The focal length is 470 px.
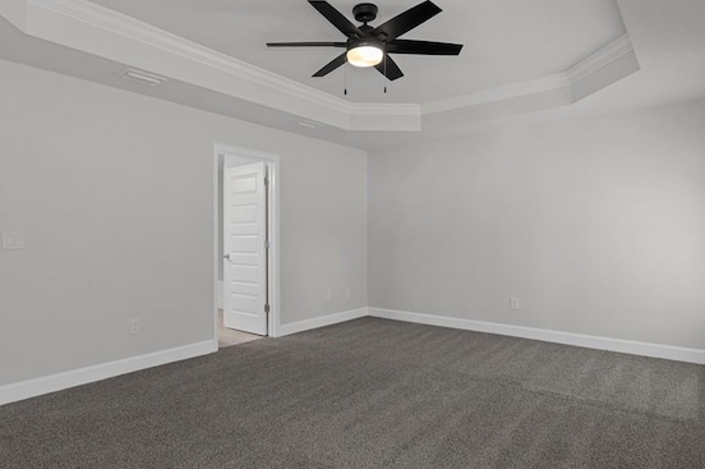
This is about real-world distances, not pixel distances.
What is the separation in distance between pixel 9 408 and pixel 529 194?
539cm

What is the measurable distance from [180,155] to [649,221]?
187 inches

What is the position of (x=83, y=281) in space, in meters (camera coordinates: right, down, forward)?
(-2.26, 0.40, 3.84)

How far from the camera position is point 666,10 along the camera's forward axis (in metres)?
2.76

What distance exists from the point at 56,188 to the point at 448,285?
15.0ft

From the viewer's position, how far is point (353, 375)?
412 cm

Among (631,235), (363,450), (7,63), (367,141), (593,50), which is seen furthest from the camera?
(367,141)

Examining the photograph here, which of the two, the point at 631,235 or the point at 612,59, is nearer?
the point at 612,59

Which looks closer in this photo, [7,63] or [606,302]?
[7,63]

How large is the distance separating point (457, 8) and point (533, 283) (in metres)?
3.42

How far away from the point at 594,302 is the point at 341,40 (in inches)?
149

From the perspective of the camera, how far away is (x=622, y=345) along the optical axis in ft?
16.2

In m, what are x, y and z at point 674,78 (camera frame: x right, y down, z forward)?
(2.63, -1.27, 3.89)

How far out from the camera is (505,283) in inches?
228

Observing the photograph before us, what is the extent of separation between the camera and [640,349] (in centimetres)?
484

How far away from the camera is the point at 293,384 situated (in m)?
3.86

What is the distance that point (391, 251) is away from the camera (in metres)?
6.78

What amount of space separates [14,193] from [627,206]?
559 centimetres

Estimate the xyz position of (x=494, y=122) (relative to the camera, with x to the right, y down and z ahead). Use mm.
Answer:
(1609, -1274, 5337)

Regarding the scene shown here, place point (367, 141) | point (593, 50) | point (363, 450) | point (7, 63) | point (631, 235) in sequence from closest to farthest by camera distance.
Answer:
point (363, 450) → point (7, 63) → point (593, 50) → point (631, 235) → point (367, 141)

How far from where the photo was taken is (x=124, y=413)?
10.4 feet

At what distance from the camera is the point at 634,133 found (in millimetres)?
4864

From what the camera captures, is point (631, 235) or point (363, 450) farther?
point (631, 235)
